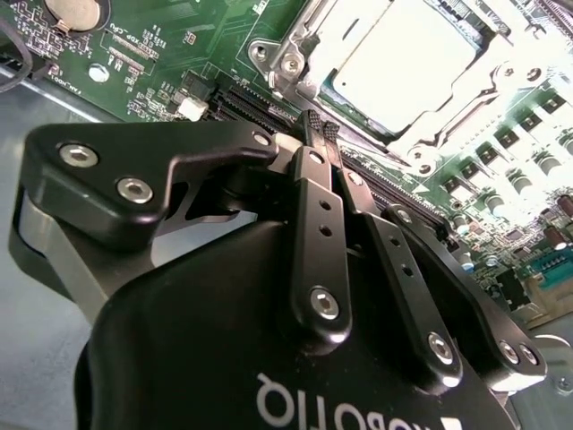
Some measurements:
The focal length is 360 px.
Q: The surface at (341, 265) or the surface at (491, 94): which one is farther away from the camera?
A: The surface at (491, 94)
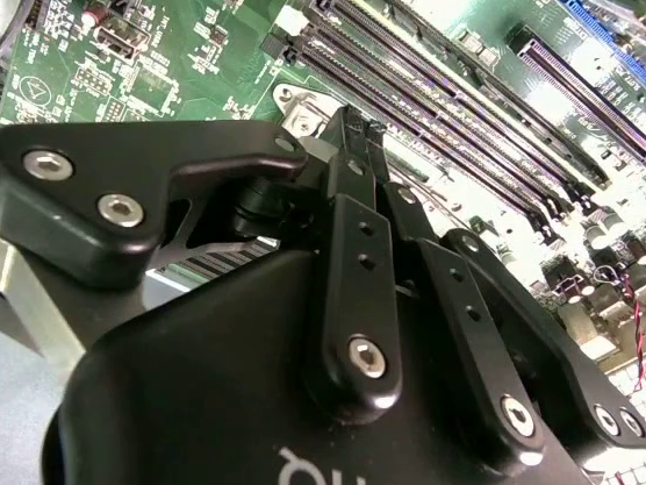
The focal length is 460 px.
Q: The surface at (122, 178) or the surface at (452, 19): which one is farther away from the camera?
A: The surface at (452, 19)
